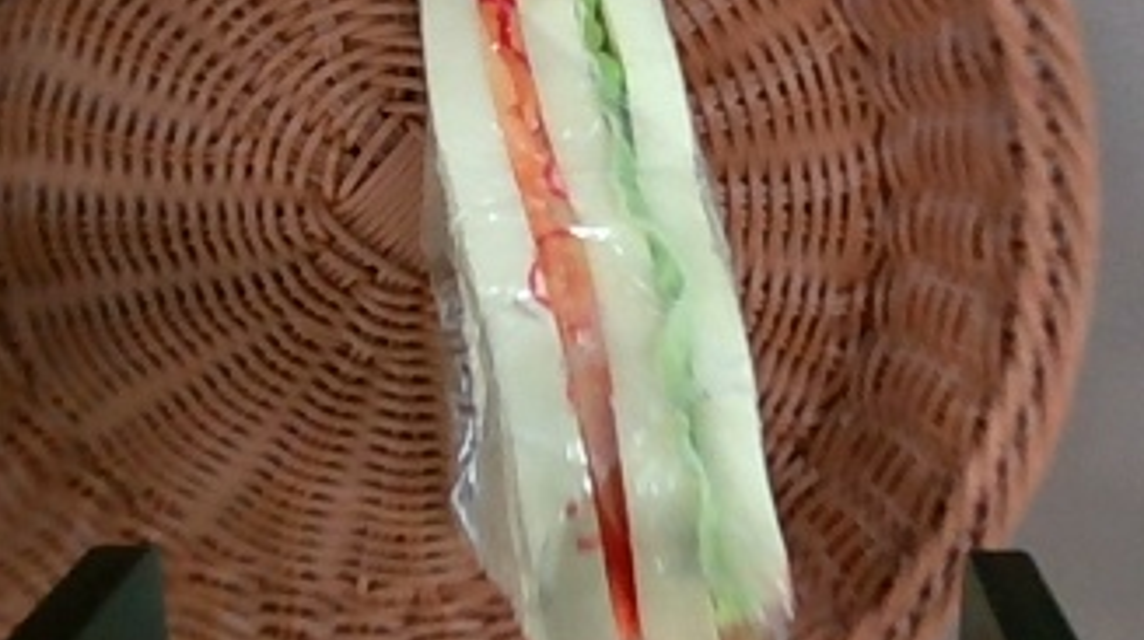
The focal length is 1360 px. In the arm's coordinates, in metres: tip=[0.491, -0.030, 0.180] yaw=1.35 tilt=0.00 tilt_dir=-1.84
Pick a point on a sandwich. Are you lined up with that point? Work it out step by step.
Sandwich: at (596, 306)
Where the gripper would land: (602, 369)
Offset right in the picture ≈ -0.001 m
Offset up in the picture ≈ 0.009 m
Picture right, in the arm's axes = (cos(yaw), sin(yaw)) = (cos(1.35), sin(1.35)) = (0.219, 0.976)
Picture up, in the arm's axes = (-sin(yaw), cos(yaw)) = (-0.976, 0.219)
Move = offset right × picture right + offset up × picture up = -0.001 × (0.219, 0.976) + 0.009 × (-0.976, 0.219) = (-0.009, 0.001) m
Target = tip + move = (0.491, -0.030) + (-0.009, 0.001) = (0.482, -0.029) m
Distance to move = √((-0.009)² + 0.001²) = 0.009 m
Lined up (within 0.02 m)? 0.009 < 0.02, so yes
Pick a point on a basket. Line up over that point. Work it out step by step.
Basket: at (5, 190)
Where the gripper would land: (602, 369)
Offset right in the picture ≈ -0.147 m
Offset up in the picture ≈ 0.015 m
Picture right, in the arm's axes = (cos(yaw), sin(yaw)) = (cos(1.35), sin(1.35)) = (0.219, 0.976)
Picture up, in the arm's axes = (-sin(yaw), cos(yaw)) = (-0.976, 0.219)
Move = offset right × picture right + offset up × picture up = -0.147 × (0.219, 0.976) + 0.015 × (-0.976, 0.219) = (-0.047, -0.140) m
Target = tip + move = (0.491, -0.030) + (-0.047, -0.140) = (0.444, -0.170) m
Distance to move = √((-0.047)² + (-0.140)²) = 0.148 m
Already lined up (within 0.02 m)? 0.148 ≥ 0.02, so no
